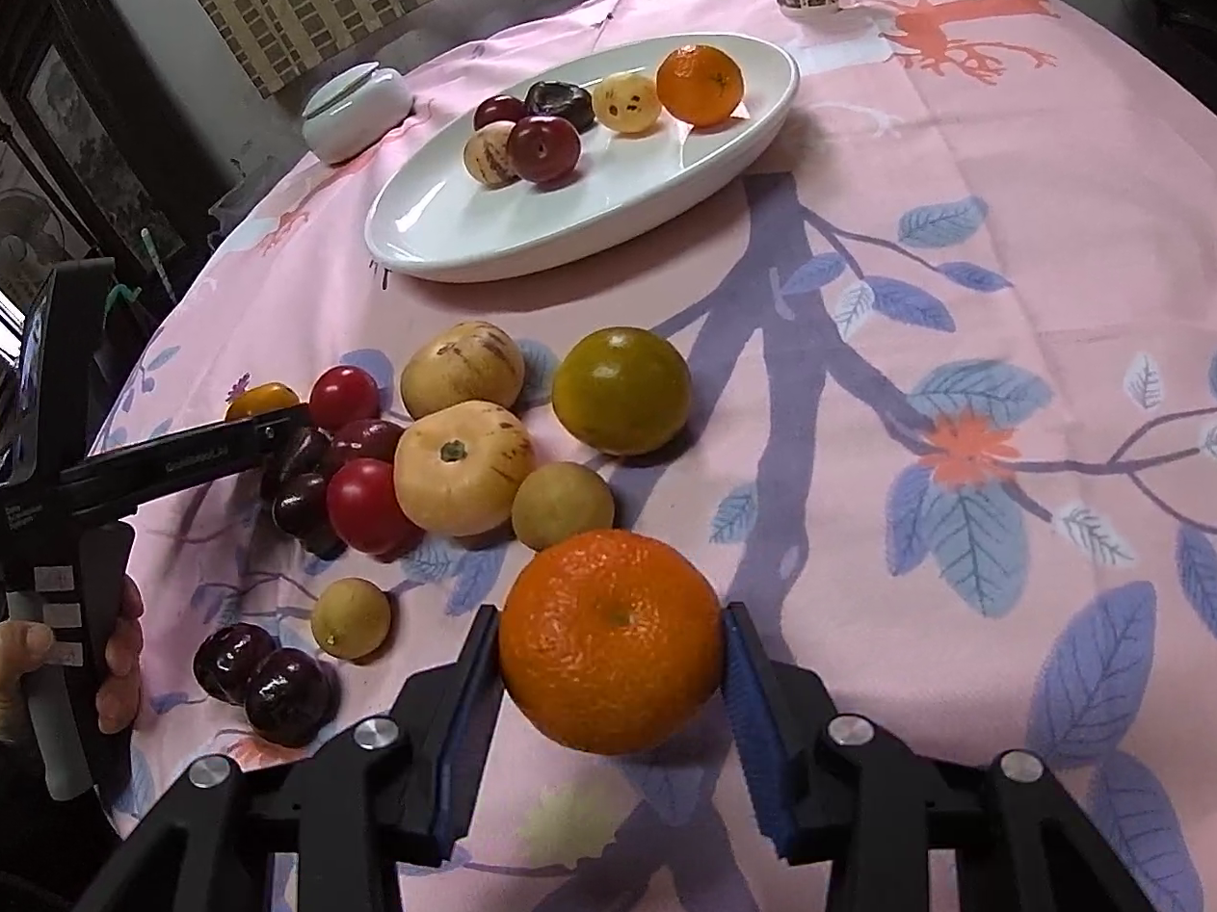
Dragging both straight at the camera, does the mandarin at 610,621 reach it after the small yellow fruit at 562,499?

No.

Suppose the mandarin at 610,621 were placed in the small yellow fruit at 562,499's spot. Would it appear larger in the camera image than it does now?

No.

